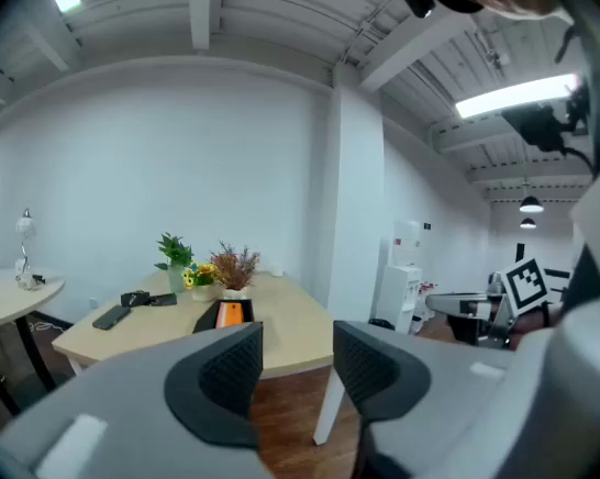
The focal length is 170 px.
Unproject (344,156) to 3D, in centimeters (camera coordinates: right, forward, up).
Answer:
(37.0, 128.6, 69.6)

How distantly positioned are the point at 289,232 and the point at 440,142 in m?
2.931

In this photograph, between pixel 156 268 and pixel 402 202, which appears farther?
pixel 402 202

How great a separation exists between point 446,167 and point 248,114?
10.548 feet

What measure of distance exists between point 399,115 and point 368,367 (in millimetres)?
2724

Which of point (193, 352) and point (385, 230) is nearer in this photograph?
point (193, 352)

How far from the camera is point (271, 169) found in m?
1.317

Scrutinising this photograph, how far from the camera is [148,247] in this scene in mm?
1014

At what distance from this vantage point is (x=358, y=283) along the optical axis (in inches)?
55.36

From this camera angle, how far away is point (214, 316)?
466 mm

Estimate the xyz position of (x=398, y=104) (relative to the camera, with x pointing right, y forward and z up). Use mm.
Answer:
(1341, 1724, 1859)

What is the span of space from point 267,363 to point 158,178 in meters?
1.421

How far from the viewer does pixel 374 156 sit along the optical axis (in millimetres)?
1387

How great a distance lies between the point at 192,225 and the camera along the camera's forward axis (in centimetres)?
113.6

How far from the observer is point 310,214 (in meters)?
1.472

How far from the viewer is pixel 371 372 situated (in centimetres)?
6.9

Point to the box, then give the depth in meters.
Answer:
[230,313], 0.459 meters

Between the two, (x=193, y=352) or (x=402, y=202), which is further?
(x=402, y=202)
